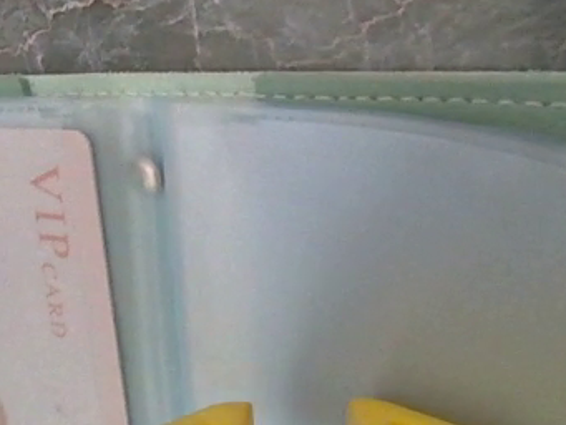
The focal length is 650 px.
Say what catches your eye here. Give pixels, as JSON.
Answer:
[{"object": "whitish clear sleeve", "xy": [389, 256]}]

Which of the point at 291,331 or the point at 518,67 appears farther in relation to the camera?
the point at 291,331

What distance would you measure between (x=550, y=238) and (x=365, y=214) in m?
0.02

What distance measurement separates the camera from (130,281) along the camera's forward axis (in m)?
0.11

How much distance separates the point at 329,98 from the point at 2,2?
0.06 m

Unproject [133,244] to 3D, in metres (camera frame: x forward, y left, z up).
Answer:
(0.110, 0.025, -0.005)

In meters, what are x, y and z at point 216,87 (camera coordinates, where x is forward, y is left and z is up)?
(0.097, 0.010, 0.019)

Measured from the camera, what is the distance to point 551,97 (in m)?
0.08

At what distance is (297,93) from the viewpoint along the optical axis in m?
0.09

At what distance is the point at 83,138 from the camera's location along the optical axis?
4.23 inches

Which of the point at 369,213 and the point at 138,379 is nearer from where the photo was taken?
the point at 369,213

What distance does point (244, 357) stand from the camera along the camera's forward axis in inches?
4.15

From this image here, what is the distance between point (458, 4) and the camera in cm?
7.9

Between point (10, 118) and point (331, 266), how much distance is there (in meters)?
0.06

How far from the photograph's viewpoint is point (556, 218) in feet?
0.26

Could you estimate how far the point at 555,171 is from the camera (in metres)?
0.08

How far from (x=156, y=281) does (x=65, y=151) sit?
0.03 m
